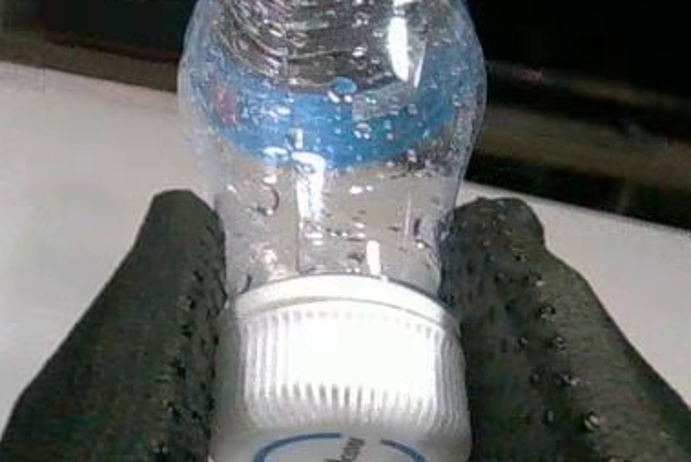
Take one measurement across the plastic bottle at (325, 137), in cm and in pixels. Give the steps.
Real size ~ 4.5 cm
Opposite edges: (188, 137), (476, 137)
Size in pixels = 476 - 188 = 288 px
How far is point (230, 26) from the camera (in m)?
0.112
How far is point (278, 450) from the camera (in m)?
0.081
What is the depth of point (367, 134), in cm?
10.1
